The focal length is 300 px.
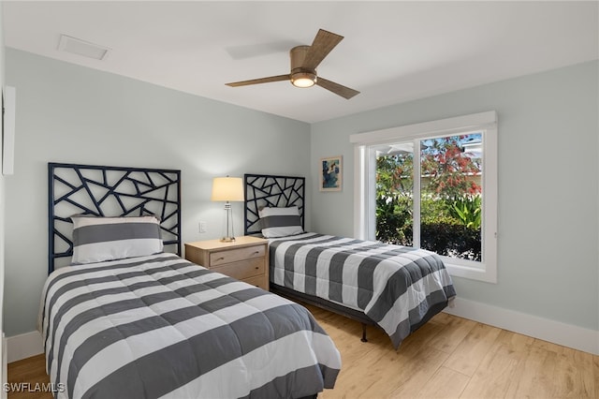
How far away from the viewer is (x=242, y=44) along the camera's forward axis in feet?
7.23

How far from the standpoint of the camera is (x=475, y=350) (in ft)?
8.00

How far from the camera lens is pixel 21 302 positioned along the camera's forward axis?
232cm

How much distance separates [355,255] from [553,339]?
1.82m

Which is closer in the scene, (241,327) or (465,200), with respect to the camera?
(241,327)

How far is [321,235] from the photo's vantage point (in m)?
3.97

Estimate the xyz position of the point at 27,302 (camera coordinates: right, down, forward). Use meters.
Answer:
(-2.12, 0.81, 2.35)

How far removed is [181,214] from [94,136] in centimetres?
104

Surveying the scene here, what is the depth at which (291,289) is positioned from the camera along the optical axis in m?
3.14

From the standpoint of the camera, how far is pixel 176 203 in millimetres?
3107

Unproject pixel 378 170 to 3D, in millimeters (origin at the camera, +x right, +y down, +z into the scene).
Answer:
(1058, -382, 4039)

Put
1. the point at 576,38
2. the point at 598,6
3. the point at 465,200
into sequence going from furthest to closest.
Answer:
the point at 465,200, the point at 576,38, the point at 598,6

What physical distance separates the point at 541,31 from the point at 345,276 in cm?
227

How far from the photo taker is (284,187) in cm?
424

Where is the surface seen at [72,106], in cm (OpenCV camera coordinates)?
(-190, -78, 252)

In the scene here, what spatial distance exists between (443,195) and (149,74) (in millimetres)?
3244

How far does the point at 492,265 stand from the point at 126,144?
145 inches

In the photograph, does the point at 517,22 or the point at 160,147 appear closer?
the point at 517,22

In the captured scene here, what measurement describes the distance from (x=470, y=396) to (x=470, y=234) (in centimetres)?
175

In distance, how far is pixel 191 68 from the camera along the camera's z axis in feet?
8.63

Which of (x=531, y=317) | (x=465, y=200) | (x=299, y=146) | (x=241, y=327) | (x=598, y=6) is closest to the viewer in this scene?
(x=241, y=327)

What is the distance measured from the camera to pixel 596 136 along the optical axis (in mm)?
2424

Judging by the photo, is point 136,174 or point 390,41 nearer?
point 390,41
